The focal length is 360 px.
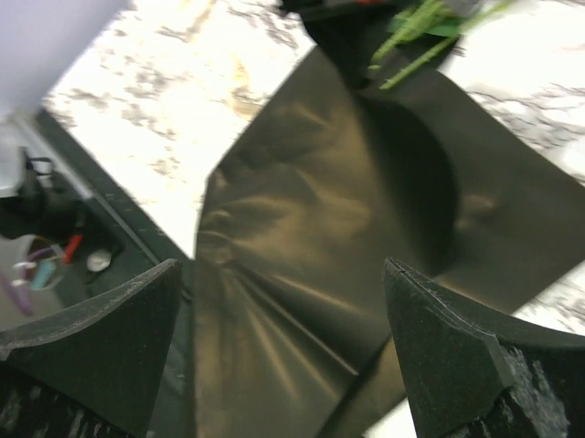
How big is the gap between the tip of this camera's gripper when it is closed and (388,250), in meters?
0.232

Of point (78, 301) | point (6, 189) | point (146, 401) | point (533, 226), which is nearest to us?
point (146, 401)

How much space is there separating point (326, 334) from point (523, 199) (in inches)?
8.91

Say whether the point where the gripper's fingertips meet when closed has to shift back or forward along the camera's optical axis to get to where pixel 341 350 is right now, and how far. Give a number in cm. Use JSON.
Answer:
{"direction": "forward", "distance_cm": 19.1}

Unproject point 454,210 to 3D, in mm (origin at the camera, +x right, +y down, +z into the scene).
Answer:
(157, -10, 351)

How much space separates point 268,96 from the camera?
46.7cm

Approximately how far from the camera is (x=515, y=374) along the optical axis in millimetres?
59

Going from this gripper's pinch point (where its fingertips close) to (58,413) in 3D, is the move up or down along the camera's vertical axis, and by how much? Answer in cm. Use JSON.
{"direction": "down", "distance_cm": 2.0}

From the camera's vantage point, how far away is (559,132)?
34.4 centimetres

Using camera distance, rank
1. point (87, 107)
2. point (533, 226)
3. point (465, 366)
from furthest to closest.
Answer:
point (87, 107), point (533, 226), point (465, 366)

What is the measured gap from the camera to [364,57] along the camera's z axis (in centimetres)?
28.0

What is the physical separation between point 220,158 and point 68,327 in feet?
1.294

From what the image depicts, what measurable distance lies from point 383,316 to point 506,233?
0.139 metres

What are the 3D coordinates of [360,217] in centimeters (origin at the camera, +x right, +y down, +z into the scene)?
(6.8, -0.3, 37.4)

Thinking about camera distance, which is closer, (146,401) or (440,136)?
(146,401)

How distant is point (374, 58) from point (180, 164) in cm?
29.3

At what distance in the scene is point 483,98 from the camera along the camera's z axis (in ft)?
1.239

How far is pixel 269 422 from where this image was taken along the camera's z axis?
1.131 feet

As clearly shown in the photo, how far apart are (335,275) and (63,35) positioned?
62.1 cm

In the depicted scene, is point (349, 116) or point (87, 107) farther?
point (87, 107)

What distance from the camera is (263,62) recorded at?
48.5cm

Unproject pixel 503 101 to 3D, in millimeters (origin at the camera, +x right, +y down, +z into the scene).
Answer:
(217, -124, 370)

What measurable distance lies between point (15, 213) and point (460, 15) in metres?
0.549

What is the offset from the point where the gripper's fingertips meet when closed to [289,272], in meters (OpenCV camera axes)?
(0.000, 0.034, 0.226)

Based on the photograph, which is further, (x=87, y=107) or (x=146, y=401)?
(x=87, y=107)

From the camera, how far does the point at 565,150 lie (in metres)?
0.338

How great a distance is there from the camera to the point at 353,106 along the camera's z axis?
16.24 inches
